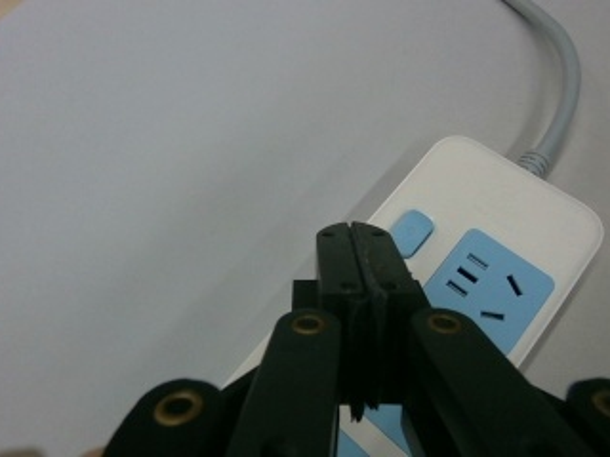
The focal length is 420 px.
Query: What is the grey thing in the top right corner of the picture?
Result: A power cord
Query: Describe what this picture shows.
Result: A closed black gripper reaches over a white power strip with blue parts, which lies on a plain pale surface.
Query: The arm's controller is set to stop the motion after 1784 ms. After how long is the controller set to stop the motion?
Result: It is set to stop the motion after 1784 ms.
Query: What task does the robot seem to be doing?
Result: Pressing a switch
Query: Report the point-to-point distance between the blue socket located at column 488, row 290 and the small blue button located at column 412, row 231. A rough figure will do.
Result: 34 mm
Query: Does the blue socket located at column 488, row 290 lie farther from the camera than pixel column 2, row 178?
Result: no
